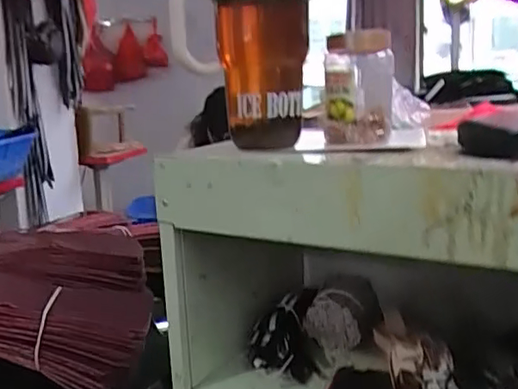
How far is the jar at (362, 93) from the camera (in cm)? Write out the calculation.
Endpoints: (360, 29), (357, 144)
Actual size ≈ 13.6 cm
Apparent size = √((360 − 357)² + (144 − 29)²) = 115 px
Focal length ≈ 550 px
Depth = focal length × actual size / apparent size = 550 × 13.6 / 115 = 65.0 cm
